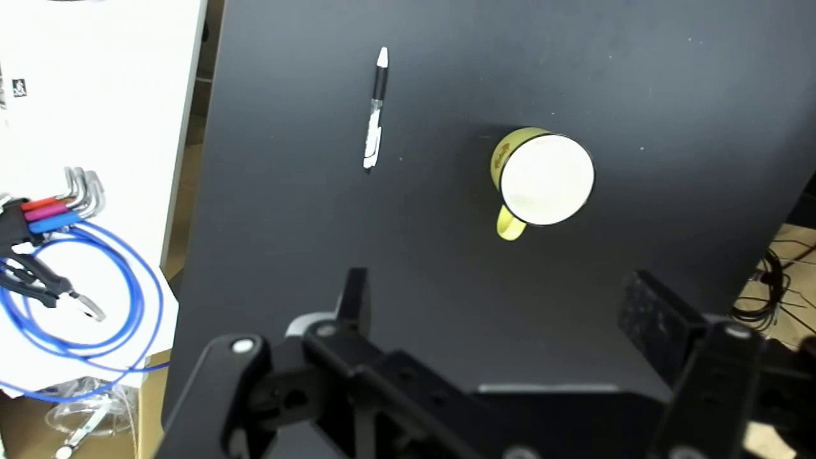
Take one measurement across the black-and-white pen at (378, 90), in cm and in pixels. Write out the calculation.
Physical span ~ 13.7 cm
Endpoints: (369, 172), (384, 47)
Apparent span = sqrt((384 - 369)**2 + (172 - 47)**2) = 126 px
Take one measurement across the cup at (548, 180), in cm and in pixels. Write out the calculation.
Physical span ~ 9.6 cm
Endpoints: (496, 186), (594, 175)
Apparent span = sqrt((594 - 496)**2 + (186 - 175)**2) = 99 px
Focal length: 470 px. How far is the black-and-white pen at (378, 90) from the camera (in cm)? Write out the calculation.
Depth = focal length * physical span / apparent span = 470 * 13.7 / 126 = 51.1 cm
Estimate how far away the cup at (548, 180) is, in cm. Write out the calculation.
Depth = focal length * physical span / apparent span = 470 * 9.6 / 99 = 45.6 cm
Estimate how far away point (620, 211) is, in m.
0.568
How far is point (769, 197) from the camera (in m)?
0.564
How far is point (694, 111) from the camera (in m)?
0.528
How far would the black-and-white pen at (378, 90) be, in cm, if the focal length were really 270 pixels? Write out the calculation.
Depth = focal length * physical span / apparent span = 270 * 13.7 / 126 = 29.4 cm
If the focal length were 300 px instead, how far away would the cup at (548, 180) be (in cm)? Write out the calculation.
Depth = focal length * physical span / apparent span = 300 * 9.6 / 99 = 29.1 cm
